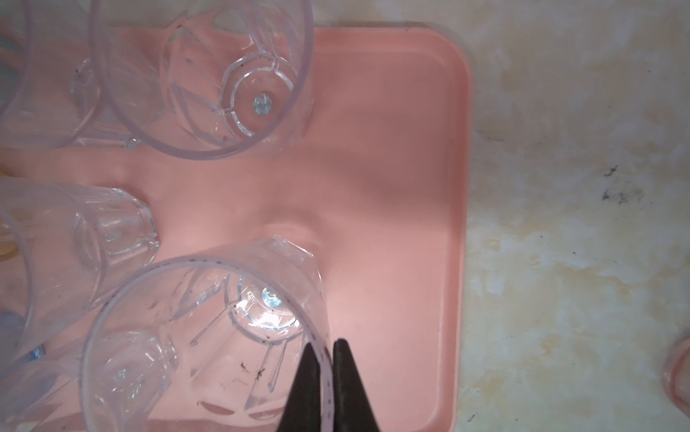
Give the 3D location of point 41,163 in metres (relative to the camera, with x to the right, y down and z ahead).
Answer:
(-0.223, -0.036, 0.181)

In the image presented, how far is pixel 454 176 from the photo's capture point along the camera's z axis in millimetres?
186

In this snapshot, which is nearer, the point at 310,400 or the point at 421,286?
the point at 310,400

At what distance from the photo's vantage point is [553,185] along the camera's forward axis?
0.193 meters

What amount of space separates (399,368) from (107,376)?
0.561 feet

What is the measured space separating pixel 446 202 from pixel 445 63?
0.085 m

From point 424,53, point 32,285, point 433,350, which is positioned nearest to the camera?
point 32,285

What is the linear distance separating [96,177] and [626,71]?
37.1cm

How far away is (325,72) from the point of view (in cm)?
17.8

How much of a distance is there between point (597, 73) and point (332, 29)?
178mm

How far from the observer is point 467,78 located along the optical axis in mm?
172

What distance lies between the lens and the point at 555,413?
0.211 m

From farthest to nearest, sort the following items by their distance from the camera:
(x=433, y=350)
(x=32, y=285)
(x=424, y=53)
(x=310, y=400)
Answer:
(x=433, y=350)
(x=424, y=53)
(x=32, y=285)
(x=310, y=400)

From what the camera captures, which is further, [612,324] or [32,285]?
[612,324]

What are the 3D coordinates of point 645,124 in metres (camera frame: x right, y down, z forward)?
(0.198, -0.057, 0.190)

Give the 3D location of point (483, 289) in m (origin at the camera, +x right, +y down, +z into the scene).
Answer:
(0.097, 0.048, 0.200)

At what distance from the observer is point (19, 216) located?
0.332ft

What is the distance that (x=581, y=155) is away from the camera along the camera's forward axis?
0.191 metres

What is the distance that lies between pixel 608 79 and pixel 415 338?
0.207 metres

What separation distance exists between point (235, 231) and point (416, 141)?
139 millimetres

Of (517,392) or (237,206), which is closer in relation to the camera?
(237,206)

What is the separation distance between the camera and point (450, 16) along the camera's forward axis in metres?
0.179

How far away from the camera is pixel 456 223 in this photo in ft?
0.607
